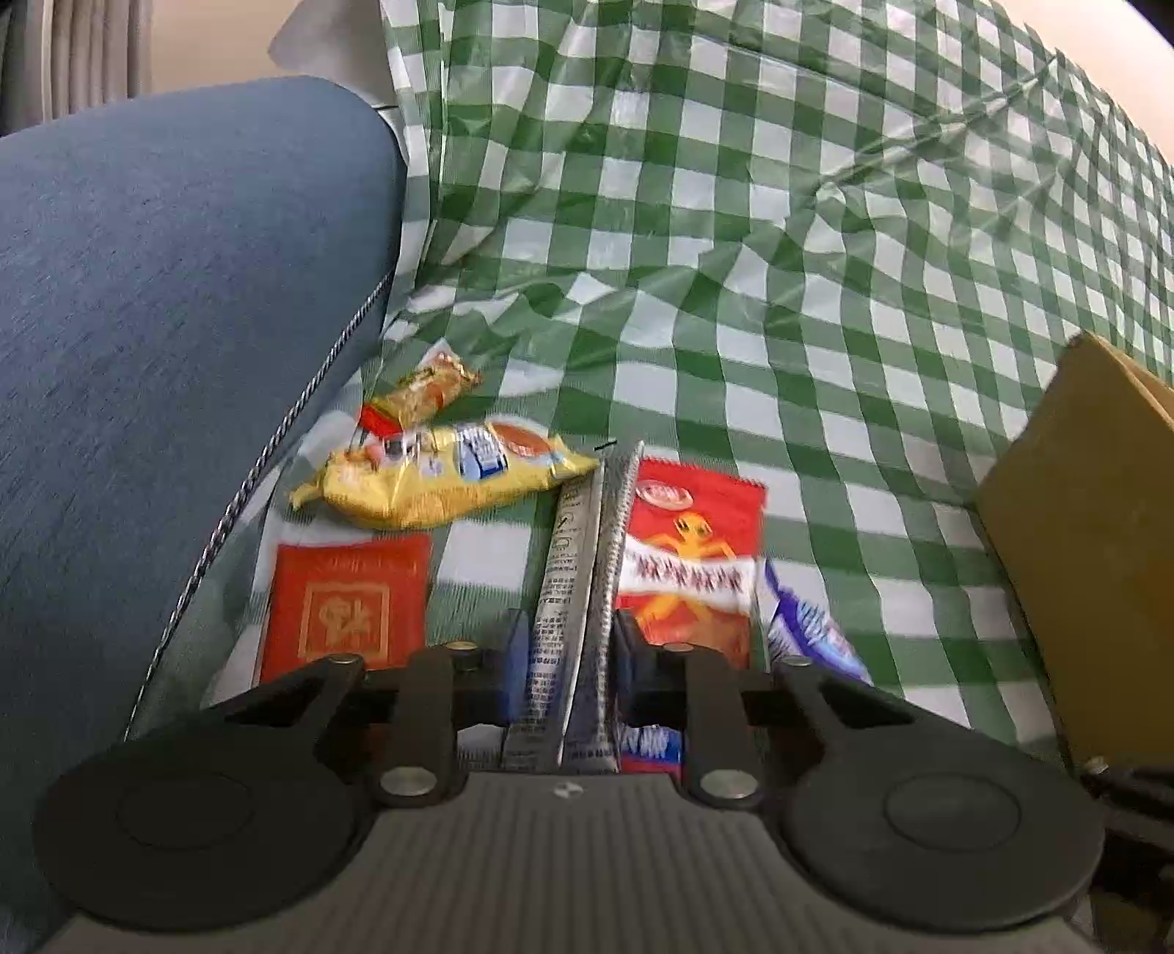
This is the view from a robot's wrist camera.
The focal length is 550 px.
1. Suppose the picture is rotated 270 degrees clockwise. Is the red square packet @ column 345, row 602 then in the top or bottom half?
Bottom.
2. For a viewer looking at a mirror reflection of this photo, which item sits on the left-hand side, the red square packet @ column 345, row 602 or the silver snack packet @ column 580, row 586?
The silver snack packet.
